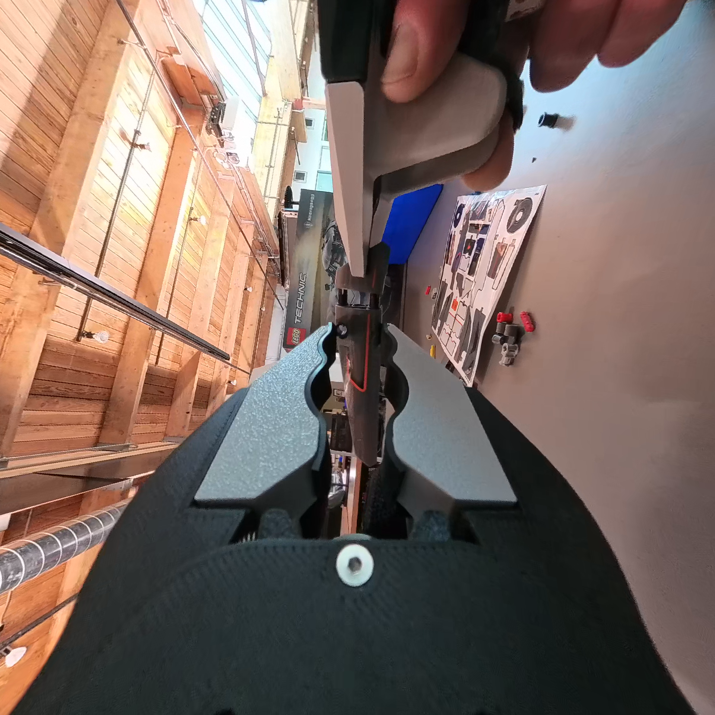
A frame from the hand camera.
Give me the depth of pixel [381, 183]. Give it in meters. 0.132 m
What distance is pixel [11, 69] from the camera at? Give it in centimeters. 215.9 cm
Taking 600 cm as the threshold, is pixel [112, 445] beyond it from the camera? no
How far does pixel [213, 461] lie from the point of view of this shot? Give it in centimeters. 7.1 cm
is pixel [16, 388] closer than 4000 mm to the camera yes
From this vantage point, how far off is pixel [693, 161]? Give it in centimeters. 10.4 cm
